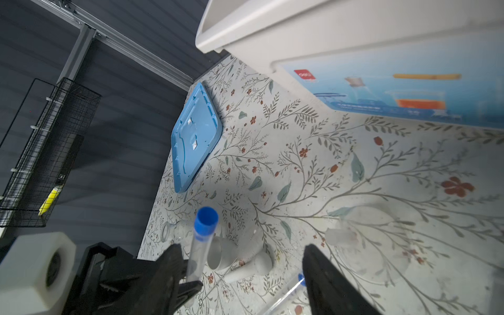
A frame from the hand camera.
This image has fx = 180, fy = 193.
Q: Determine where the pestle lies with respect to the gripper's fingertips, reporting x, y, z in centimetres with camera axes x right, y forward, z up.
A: (1.6, 13.5, -8.8)
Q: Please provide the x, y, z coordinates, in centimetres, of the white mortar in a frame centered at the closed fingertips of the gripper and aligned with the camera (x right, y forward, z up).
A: (-3.6, 17.3, -9.5)
